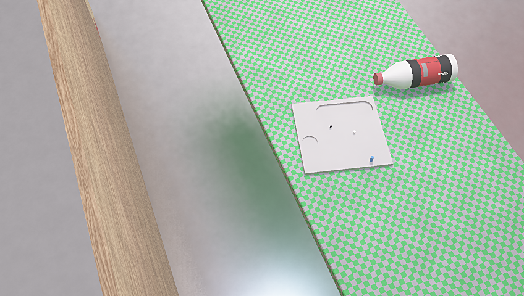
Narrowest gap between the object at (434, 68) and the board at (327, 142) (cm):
3
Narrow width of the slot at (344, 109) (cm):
4
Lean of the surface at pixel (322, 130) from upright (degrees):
90
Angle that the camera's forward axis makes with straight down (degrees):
30
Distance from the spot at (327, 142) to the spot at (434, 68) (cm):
32
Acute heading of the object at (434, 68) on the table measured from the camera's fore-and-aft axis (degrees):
78
